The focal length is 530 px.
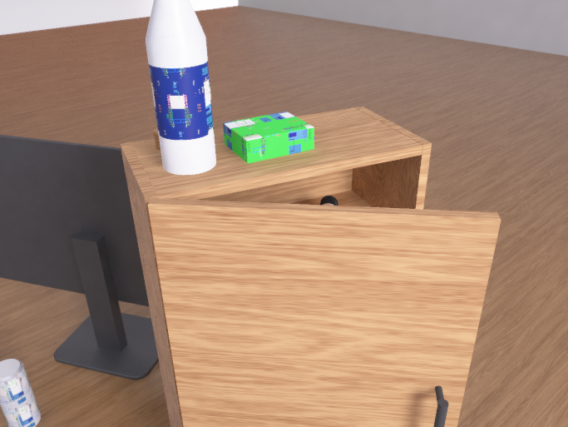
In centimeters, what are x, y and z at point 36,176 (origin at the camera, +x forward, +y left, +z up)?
(97.5, 45.5, 6.9)

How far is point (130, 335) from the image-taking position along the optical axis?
1.147 metres

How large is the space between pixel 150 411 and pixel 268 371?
471mm

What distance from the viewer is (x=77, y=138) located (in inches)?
88.47

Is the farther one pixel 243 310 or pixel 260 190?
pixel 260 190

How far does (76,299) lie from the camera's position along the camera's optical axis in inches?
50.29

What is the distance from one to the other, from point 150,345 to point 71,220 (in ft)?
1.022

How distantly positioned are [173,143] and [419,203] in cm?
32.5

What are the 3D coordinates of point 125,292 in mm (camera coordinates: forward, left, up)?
(1050, 315, -157)

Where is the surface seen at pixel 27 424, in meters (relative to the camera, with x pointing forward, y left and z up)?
(0.933, 0.453, -0.373)

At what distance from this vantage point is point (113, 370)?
41.53 inches

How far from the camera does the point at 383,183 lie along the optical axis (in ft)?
2.448

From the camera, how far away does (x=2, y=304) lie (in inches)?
49.83

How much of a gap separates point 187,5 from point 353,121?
29.2 cm

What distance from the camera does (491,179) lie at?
1.832m

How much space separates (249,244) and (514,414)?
0.708 meters

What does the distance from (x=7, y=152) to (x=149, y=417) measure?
1.799ft

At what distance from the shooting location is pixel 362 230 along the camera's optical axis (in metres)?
0.504

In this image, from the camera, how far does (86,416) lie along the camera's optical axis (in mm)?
969
